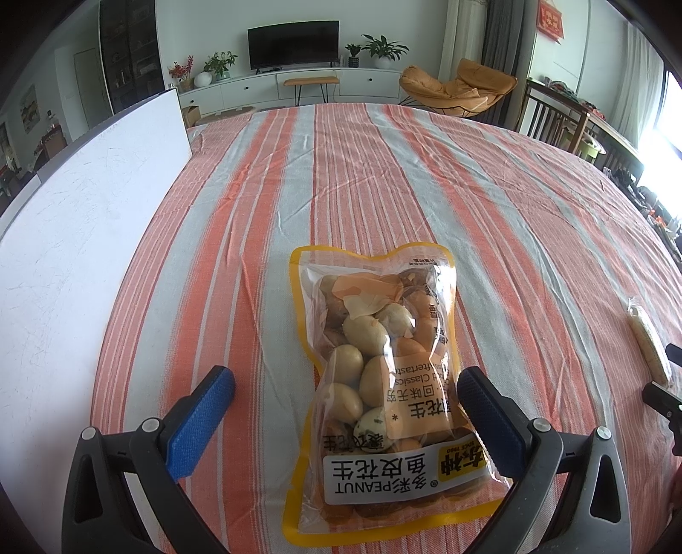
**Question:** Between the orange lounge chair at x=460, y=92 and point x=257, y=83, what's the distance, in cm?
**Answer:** ~178.1 centimeters.

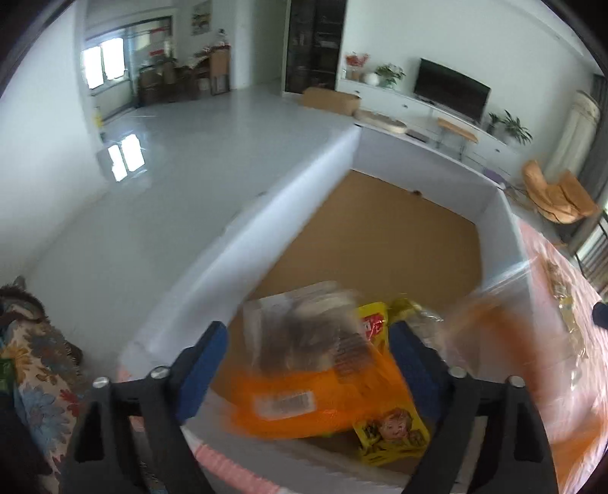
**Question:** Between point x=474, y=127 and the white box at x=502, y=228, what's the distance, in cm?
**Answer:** ~249.2 centimeters.

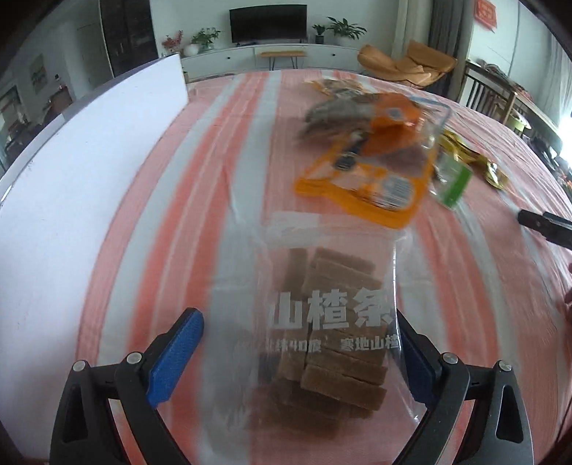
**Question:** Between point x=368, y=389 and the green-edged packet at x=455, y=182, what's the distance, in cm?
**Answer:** ~17.9 centimeters.

